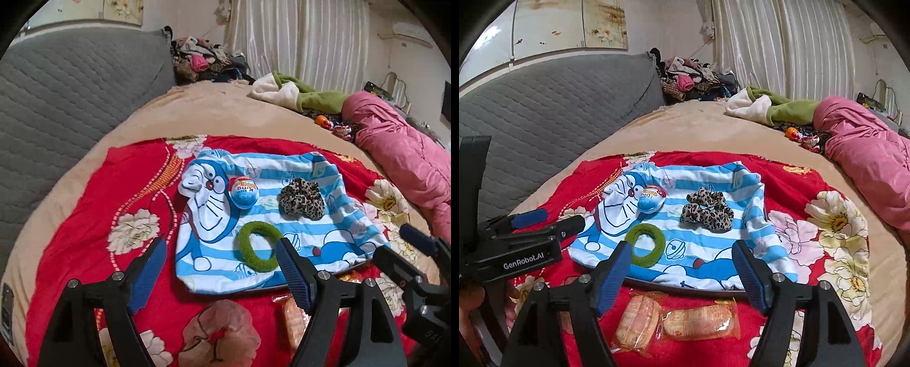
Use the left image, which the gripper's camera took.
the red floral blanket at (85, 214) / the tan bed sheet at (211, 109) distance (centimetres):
65.8
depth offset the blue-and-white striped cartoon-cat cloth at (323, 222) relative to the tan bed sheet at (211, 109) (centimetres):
-42.8
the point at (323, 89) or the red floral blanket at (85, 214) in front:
red floral blanket at (85, 214)
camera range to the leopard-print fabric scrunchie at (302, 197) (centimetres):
27.7
